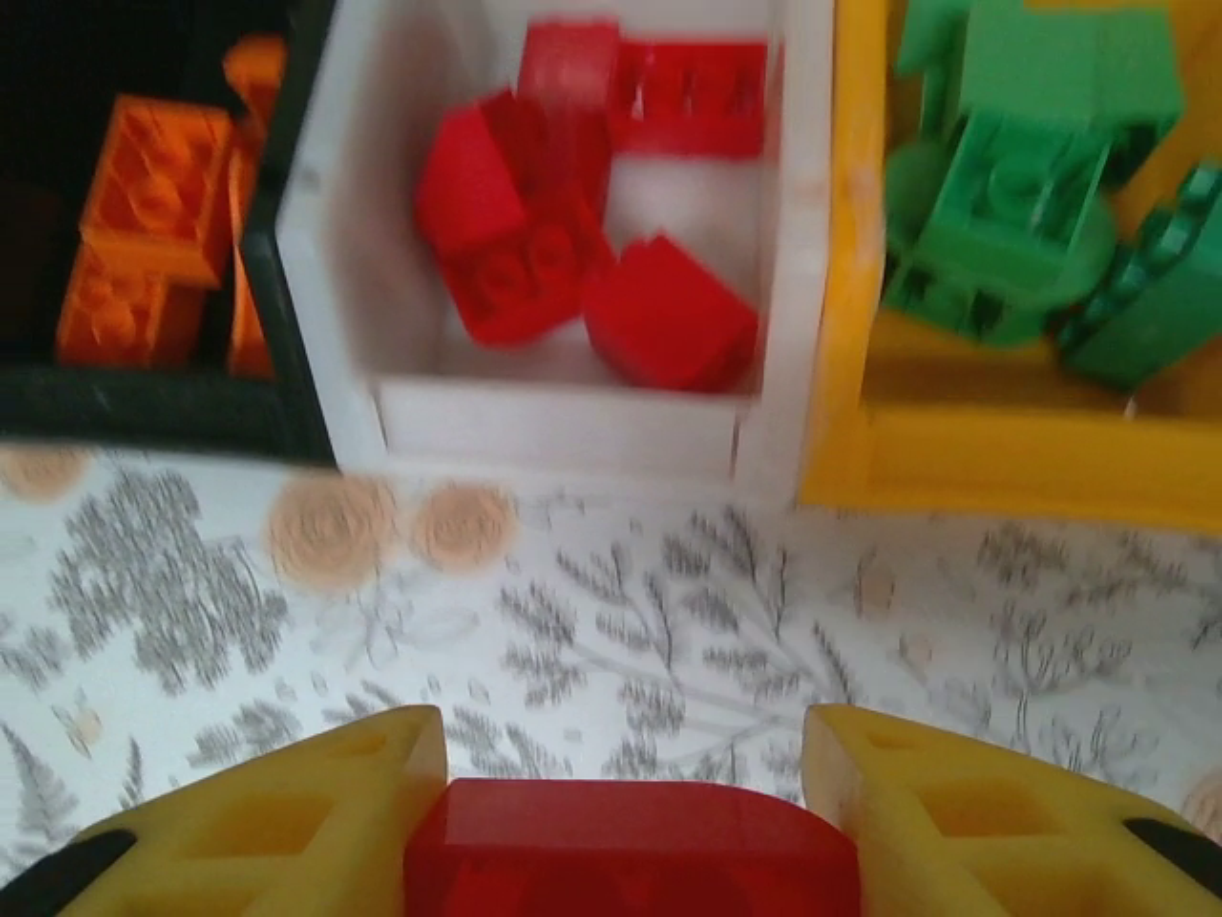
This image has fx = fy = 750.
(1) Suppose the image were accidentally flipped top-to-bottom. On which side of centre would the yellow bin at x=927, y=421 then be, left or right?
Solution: Right
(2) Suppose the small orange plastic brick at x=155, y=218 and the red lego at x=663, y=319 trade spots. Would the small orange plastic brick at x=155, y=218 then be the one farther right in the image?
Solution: Yes
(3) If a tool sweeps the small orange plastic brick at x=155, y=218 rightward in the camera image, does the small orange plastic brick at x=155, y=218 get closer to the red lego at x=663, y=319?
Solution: Yes
